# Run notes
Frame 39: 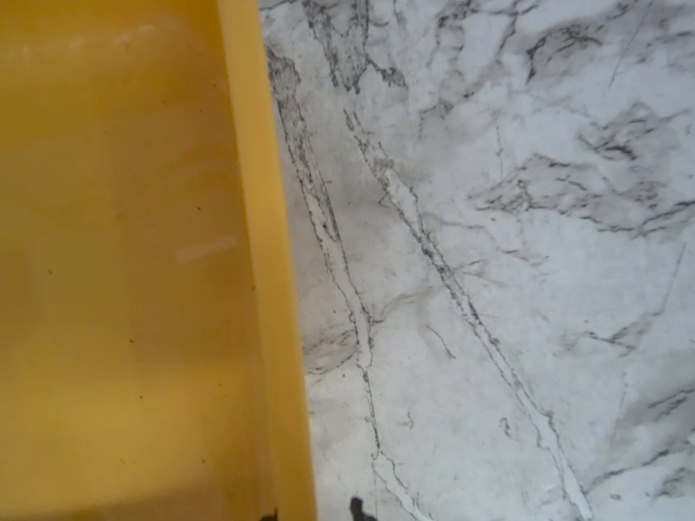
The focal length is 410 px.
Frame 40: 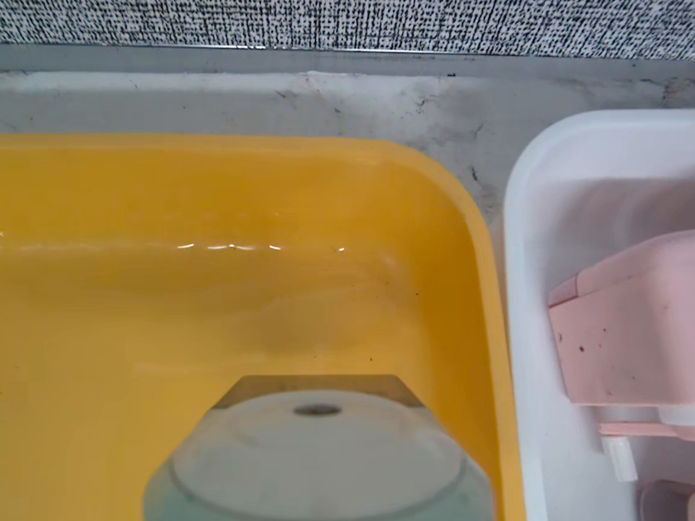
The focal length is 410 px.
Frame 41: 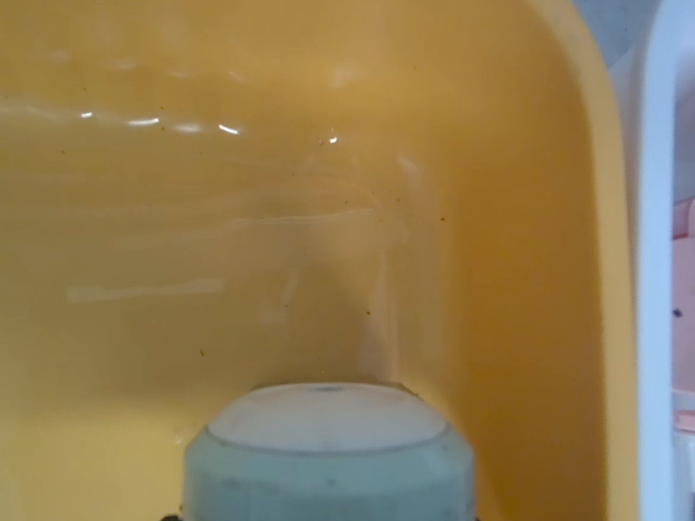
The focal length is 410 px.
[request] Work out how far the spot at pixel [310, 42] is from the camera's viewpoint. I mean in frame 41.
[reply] The depth is 0.119m.
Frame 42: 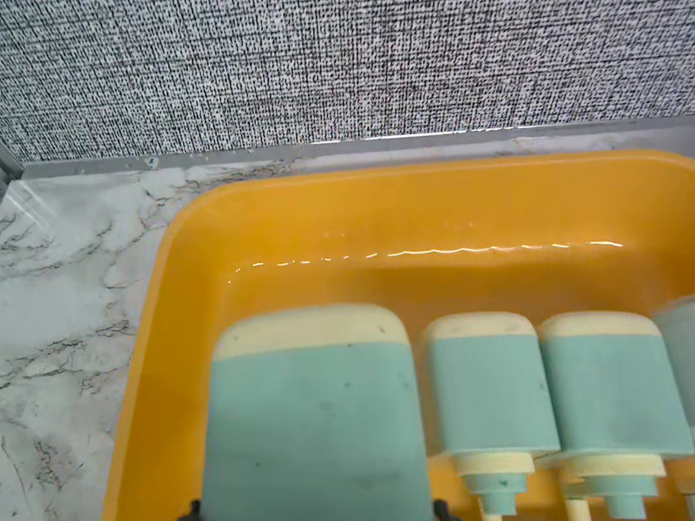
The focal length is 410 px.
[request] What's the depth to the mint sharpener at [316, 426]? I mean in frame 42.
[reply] Maybe 0.084m.
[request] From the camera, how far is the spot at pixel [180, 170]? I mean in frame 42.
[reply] 0.386m or so.
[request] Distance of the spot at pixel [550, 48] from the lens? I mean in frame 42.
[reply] 0.381m, roughly.
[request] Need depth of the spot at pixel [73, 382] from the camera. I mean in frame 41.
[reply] 0.125m, roughly.
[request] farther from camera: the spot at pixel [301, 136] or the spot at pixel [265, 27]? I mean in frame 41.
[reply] the spot at pixel [301, 136]
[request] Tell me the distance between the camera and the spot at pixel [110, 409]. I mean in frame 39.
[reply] About 0.141m from the camera.
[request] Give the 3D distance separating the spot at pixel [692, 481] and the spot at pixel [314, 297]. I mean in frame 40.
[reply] Somewhere around 0.205m.
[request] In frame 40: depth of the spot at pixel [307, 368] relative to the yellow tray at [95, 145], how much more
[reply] By about 0.041m.
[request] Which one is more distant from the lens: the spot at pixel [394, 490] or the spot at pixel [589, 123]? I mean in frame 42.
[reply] Looks like the spot at pixel [589, 123].
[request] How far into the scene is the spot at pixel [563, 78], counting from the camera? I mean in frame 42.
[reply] I'd estimate 0.397m.
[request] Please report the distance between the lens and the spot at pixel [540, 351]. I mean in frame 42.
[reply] Roughly 0.197m from the viewpoint.
